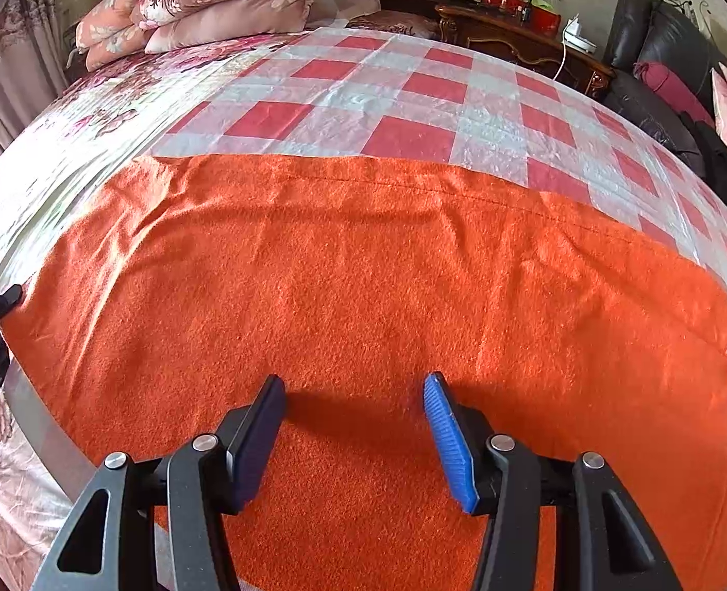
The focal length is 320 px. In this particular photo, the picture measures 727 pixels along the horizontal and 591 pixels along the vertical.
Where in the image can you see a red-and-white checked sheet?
(407, 97)

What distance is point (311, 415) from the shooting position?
11.5 cm

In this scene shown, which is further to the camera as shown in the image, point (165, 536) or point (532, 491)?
point (165, 536)

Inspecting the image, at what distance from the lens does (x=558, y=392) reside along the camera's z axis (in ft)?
0.369

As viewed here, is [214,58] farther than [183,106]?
Yes

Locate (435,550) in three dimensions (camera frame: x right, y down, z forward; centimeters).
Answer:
(2.8, 9.5, 8.9)

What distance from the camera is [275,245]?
0.490ft

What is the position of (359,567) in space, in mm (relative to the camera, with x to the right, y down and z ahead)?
(-1, 100, 86)

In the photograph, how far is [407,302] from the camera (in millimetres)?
135

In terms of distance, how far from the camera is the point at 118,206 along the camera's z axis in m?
0.169

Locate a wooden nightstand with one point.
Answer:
(516, 30)

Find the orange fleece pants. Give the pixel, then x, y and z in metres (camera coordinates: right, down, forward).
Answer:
[382,282], at (0.008, -0.006, 0.140)

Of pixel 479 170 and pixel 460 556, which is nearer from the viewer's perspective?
pixel 460 556

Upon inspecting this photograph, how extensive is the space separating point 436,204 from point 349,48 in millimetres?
292

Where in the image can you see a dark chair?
[675,47]

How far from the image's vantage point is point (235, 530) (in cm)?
9.1

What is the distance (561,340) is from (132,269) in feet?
0.719

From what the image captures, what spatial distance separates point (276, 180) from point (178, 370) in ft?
0.375

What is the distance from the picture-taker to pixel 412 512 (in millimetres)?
97

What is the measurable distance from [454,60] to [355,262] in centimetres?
32.5

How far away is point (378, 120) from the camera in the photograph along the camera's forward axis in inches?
8.37
